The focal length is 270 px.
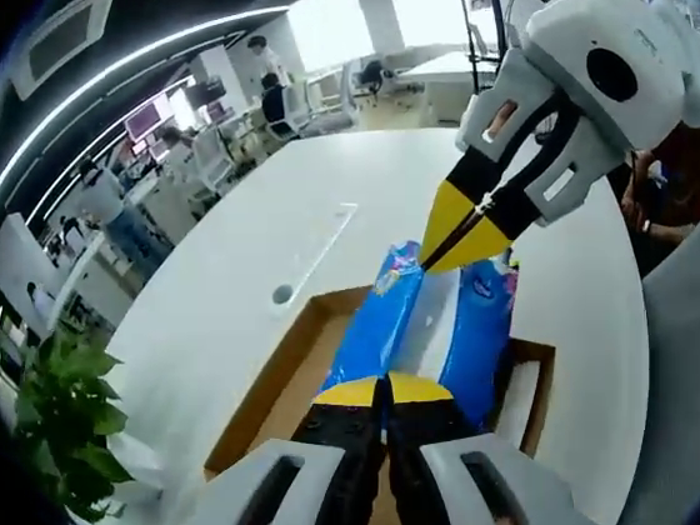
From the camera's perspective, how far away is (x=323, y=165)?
78.0 centimetres

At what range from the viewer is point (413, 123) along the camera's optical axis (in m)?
2.893

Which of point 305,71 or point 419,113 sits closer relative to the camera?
point 419,113

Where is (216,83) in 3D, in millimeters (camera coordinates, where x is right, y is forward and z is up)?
(-1929, 2711, 2448)

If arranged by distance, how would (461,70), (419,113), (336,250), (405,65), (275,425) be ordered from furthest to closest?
(405,65)
(419,113)
(461,70)
(336,250)
(275,425)

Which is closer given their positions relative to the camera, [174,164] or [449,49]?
[174,164]

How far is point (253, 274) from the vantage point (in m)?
0.524

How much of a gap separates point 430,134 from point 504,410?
77.1 cm

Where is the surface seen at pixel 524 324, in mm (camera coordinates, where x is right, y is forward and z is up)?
(224, 283, -82)

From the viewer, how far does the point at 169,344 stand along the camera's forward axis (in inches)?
18.45

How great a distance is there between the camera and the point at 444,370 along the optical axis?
113 mm

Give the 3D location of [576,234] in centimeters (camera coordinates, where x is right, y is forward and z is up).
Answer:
(39.1, 33.3, 4.9)

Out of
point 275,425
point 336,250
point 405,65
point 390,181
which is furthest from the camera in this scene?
point 405,65

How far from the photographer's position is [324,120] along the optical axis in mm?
2207

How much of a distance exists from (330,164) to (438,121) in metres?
2.563

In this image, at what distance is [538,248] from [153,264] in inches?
118.53

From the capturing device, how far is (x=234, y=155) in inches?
133.67

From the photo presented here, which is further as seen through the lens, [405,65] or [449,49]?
[405,65]

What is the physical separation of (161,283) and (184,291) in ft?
0.553

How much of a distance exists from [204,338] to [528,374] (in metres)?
0.521

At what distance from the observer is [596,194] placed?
1.204 ft

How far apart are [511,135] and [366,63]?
4824 millimetres

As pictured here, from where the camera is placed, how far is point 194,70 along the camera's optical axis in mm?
4056
